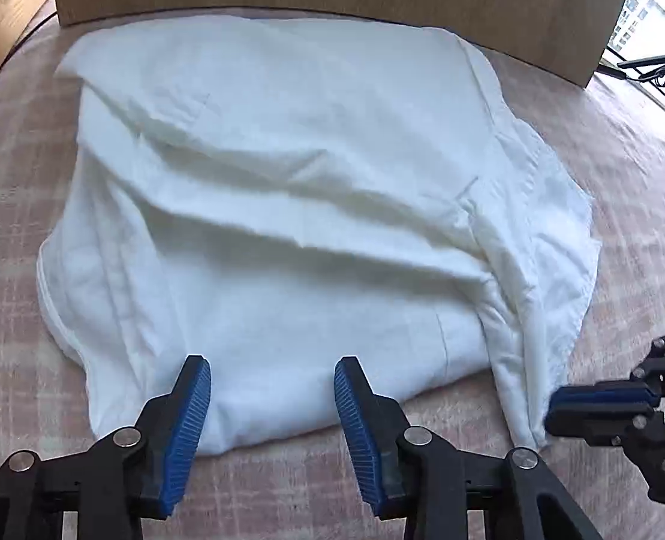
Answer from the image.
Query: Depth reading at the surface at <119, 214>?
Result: Approximately 12.5 cm.
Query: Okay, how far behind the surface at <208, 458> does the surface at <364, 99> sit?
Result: Approximately 4.2 cm.
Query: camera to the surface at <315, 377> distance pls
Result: Approximately 13.6 cm.
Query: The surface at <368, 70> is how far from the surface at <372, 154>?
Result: Approximately 6.2 cm.
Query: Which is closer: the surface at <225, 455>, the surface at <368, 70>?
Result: The surface at <225, 455>.
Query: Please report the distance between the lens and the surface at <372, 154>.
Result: Approximately 15.9 cm.
